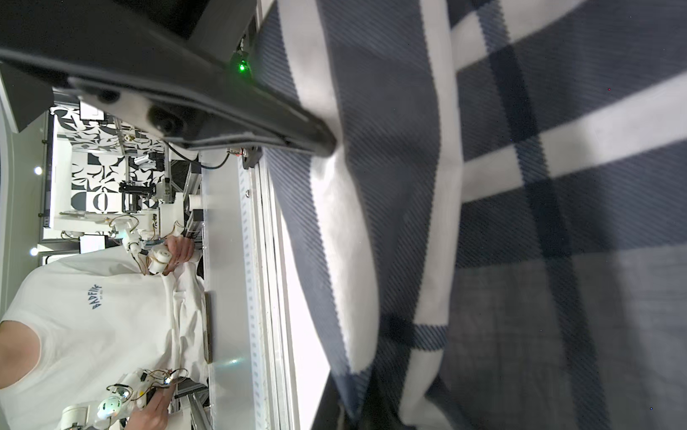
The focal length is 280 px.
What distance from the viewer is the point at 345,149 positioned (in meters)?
0.075

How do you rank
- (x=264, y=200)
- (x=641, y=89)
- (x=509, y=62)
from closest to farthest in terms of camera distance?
1. (x=641, y=89)
2. (x=509, y=62)
3. (x=264, y=200)

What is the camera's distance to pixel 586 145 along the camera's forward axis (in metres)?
0.073

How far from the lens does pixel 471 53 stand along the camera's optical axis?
0.094 m

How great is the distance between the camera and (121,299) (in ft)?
2.895

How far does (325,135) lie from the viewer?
0.074 meters

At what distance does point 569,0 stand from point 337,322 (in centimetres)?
10.0

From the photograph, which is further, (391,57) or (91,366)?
(91,366)

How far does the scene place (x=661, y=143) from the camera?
0.063m

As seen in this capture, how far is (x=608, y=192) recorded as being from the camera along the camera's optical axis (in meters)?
0.070

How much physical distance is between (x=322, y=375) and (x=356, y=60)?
0.706 feet

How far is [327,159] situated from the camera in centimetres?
7.6

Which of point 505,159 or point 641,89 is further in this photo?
point 505,159

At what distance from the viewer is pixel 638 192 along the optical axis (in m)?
0.066

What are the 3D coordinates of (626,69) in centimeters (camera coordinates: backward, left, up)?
(-6.7, -6.7, 3.2)

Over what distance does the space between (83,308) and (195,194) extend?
1.474ft

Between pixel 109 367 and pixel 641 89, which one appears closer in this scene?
pixel 641 89

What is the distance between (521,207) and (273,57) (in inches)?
3.35

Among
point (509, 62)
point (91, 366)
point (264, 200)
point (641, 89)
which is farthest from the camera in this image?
point (91, 366)

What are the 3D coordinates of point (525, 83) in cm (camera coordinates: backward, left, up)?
(-8.4, -5.4, 3.6)

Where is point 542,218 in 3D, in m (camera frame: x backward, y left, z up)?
(-0.083, -0.059, -0.001)

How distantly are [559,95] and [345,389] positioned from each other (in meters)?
0.093
